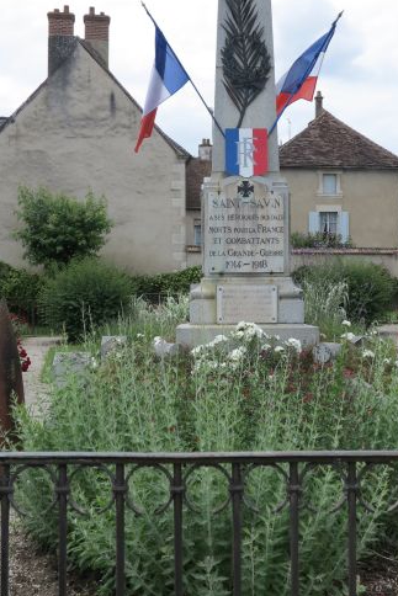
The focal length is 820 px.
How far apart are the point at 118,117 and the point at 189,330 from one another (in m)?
18.7

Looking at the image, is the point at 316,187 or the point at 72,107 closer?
the point at 72,107

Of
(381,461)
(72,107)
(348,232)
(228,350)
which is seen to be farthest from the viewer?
(348,232)

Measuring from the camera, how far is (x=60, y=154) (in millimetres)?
26877

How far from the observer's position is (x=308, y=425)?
3.87 m

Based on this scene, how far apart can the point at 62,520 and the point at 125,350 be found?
4605 millimetres

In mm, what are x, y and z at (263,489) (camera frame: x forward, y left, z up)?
(3256, -255, -761)

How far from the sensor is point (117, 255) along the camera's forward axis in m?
27.3

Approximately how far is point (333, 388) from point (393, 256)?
2268 cm

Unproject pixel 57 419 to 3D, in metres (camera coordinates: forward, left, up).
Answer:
(4.59, 0.78, -0.67)

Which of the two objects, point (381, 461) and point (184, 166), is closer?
point (381, 461)

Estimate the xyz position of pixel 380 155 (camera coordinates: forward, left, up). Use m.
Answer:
(34.01, -7.63, 6.00)

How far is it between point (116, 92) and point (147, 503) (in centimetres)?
2479

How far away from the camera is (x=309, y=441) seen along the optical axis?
13.2ft

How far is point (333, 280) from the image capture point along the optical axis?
1985 centimetres

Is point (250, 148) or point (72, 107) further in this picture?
point (72, 107)

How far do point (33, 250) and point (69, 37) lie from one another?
24.3 ft

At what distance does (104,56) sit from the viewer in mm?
28387

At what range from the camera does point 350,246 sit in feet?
100

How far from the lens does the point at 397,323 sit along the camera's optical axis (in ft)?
68.2

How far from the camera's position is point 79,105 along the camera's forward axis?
26814 mm

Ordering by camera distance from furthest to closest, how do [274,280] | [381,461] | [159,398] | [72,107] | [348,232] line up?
[348,232], [72,107], [274,280], [159,398], [381,461]

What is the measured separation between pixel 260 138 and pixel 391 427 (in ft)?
20.2
